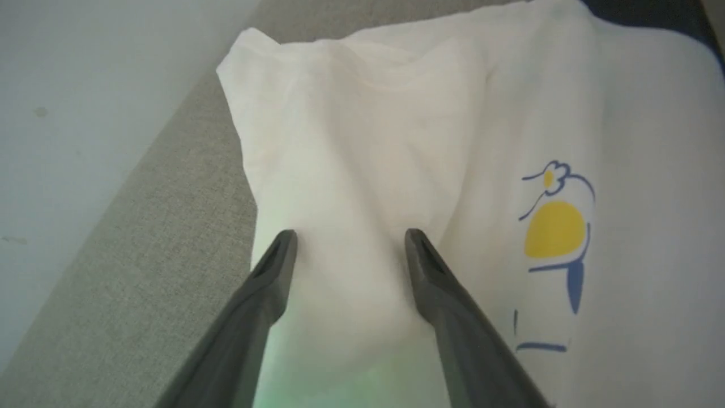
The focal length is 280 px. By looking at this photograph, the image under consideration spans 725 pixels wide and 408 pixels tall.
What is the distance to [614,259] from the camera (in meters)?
0.115

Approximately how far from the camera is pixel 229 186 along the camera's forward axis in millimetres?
184

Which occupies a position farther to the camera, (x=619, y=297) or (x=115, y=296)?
(x=115, y=296)

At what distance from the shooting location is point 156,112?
33.1 centimetres

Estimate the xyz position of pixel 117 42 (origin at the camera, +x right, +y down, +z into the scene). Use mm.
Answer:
(-249, -159, 275)

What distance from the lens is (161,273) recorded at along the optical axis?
0.537 feet

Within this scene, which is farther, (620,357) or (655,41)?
(655,41)

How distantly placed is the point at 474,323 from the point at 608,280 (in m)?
0.090

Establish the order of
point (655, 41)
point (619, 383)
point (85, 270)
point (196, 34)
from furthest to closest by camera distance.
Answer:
point (196, 34) → point (85, 270) → point (655, 41) → point (619, 383)

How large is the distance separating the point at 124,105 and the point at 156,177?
16.1 cm

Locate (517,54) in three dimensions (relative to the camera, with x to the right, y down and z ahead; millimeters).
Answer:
(99, -89, 171)

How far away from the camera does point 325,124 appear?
14.2cm

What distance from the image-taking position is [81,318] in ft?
0.546

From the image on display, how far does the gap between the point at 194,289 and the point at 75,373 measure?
8.6 cm

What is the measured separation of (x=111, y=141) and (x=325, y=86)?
29.7 centimetres

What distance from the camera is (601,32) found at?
16.2 centimetres

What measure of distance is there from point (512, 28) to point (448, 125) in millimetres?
97

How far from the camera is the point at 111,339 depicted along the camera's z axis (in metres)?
0.151

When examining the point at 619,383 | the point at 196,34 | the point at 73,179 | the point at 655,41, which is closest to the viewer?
the point at 619,383

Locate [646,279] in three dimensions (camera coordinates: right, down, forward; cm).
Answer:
(12.0, 3.5, 11.0)

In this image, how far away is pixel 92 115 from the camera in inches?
11.02

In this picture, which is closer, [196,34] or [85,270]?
[85,270]

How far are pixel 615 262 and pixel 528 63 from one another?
0.119 metres
